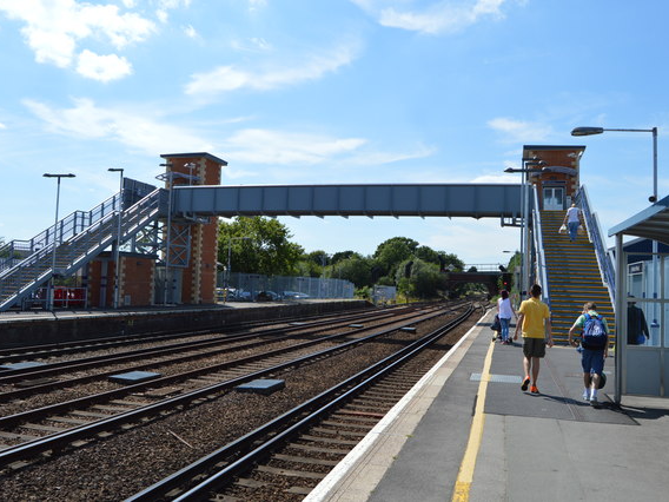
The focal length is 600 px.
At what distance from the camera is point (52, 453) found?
6.60 meters

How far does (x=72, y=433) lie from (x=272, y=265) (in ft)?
192

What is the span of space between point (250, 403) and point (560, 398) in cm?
474

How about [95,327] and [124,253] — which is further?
[124,253]

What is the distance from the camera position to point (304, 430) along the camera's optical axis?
789 cm

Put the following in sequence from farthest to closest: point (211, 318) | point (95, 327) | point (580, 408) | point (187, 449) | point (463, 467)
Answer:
1. point (211, 318)
2. point (95, 327)
3. point (580, 408)
4. point (187, 449)
5. point (463, 467)

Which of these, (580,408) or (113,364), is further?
(113,364)

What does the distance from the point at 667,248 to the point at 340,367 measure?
1301 cm

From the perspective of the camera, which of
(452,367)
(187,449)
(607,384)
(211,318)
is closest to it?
(187,449)

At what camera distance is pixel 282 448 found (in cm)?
703

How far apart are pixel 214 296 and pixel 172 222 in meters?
5.94

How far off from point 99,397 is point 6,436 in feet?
6.83

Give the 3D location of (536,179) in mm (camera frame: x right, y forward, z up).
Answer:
(11721, 34633, 4134)

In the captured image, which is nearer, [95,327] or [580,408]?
[580,408]

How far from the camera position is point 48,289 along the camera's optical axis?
2549cm

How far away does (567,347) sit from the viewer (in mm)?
17209

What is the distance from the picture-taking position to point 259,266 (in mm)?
64885

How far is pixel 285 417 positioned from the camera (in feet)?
26.8

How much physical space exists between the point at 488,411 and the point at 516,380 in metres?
3.09

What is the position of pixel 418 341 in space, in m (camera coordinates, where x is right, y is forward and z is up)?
(2.97, 21.10, -3.18)

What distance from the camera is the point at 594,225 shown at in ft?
74.5

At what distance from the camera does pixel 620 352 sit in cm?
862

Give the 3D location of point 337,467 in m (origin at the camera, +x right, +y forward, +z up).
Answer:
(0.03, 5.49, -1.98)
